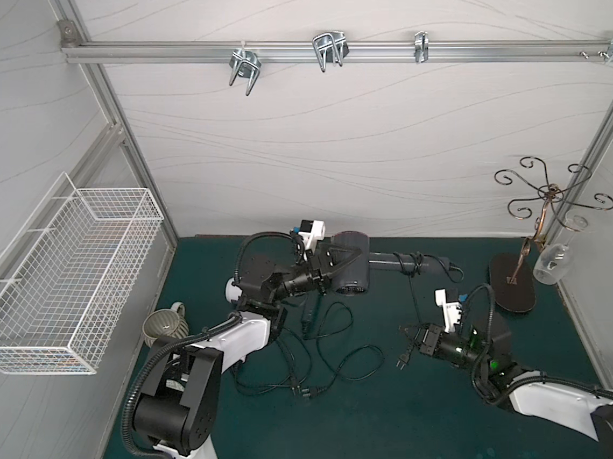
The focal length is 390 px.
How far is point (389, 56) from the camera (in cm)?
82.5
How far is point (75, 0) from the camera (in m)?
0.781
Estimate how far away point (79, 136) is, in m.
0.835
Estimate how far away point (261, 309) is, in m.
0.733
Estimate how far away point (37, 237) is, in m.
0.684
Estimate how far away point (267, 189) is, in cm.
115.2
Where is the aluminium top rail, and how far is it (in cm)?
(72, 50), 77.8 cm
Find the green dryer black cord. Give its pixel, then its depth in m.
(382, 353), 0.969 m
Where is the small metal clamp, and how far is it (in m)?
(422, 48), 0.807 m
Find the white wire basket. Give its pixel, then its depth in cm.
(54, 301), 69.7 cm
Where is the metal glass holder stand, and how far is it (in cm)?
(547, 195), 89.8 cm
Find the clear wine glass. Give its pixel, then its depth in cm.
(552, 261), 87.0 cm
